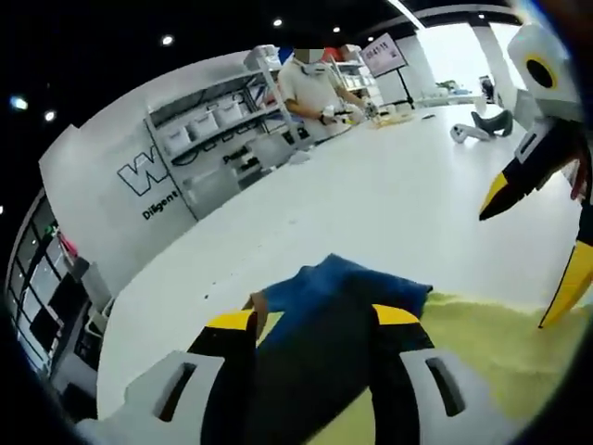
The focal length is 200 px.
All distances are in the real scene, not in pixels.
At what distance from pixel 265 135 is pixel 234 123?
0.466 metres

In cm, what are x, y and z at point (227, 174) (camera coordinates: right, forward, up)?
(-68.4, 170.2, 44.2)

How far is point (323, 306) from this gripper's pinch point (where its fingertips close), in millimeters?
88

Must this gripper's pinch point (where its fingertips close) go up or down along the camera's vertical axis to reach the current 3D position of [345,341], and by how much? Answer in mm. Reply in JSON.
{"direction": "down", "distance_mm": 59}

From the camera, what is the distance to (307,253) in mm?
303

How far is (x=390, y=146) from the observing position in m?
0.602

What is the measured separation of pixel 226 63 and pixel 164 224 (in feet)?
8.304

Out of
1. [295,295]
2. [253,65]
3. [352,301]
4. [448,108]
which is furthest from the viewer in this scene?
[253,65]

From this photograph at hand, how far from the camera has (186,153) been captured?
1852 mm

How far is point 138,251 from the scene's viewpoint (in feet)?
5.774

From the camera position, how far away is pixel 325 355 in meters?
0.149

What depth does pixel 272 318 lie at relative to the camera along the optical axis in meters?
0.213

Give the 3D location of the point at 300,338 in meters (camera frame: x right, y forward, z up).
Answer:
(0.000, 0.175, -0.118)

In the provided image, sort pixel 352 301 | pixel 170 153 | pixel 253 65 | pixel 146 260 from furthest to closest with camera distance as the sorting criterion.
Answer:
pixel 253 65 > pixel 146 260 > pixel 170 153 > pixel 352 301

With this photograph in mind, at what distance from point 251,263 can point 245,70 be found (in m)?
3.260

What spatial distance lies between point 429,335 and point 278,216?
407 mm

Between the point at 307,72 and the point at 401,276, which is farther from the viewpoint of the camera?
the point at 307,72

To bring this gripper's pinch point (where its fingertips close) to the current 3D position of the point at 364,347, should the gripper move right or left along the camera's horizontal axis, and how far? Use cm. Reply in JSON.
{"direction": "right", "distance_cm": 5.8}

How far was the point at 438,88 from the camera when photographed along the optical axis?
7.214 feet

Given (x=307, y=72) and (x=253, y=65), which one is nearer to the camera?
(x=307, y=72)

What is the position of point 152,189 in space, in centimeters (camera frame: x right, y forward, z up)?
(-181.6, 187.6, 40.0)

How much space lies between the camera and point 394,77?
8.937 ft

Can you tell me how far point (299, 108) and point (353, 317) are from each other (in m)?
1.374

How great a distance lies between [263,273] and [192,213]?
234.0 centimetres

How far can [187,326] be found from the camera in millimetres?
256

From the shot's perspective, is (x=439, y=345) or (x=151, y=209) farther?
(x=151, y=209)

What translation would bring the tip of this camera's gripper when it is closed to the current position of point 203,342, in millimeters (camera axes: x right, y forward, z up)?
(-41, -57, -3)
